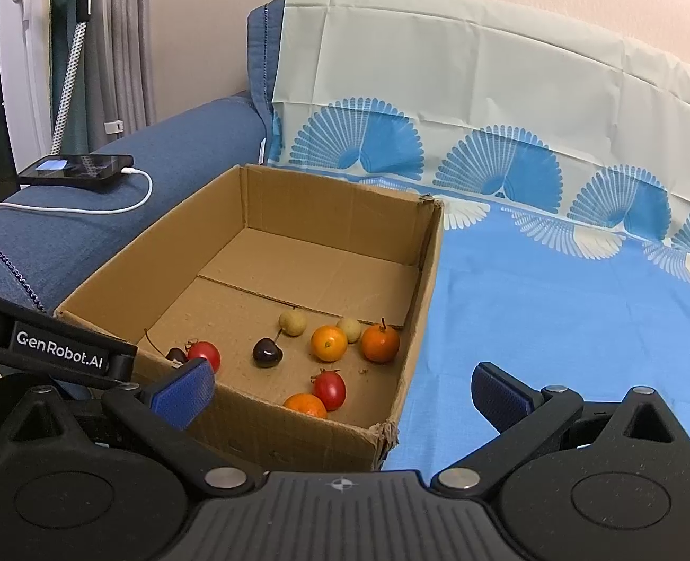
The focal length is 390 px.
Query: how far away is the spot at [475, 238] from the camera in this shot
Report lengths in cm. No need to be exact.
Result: 65 centimeters
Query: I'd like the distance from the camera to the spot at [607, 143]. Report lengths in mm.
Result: 656 millimeters
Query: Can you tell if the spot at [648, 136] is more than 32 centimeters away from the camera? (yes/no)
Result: Yes
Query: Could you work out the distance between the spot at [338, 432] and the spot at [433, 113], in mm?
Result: 665 millimeters
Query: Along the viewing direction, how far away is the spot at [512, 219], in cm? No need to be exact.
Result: 71 centimeters
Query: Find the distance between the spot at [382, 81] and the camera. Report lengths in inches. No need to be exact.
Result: 28 inches
